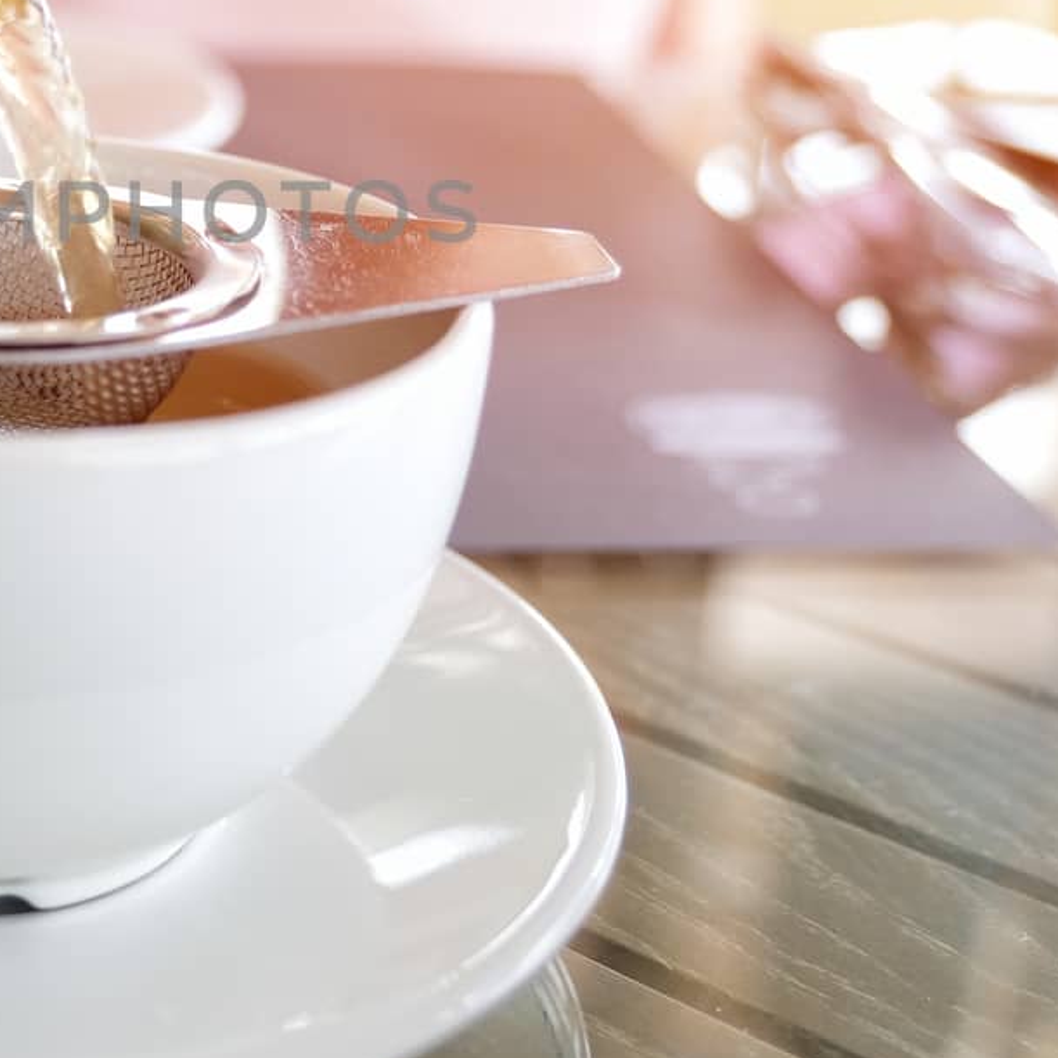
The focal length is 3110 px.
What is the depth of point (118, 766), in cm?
31.8
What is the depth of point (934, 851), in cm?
36.4
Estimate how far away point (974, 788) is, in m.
0.38
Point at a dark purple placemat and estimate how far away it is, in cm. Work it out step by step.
Pixel: (646, 347)
Opposite edges: (279, 64), (1022, 546)
Apparent size = sqrt((1022 - 279)^2 + (546 - 64)^2) = 886 px
Physical size ≈ 14.2 cm
Depth = focal length * physical size / apparent size = 3110 * 14.2 / 886 = 49.8 cm
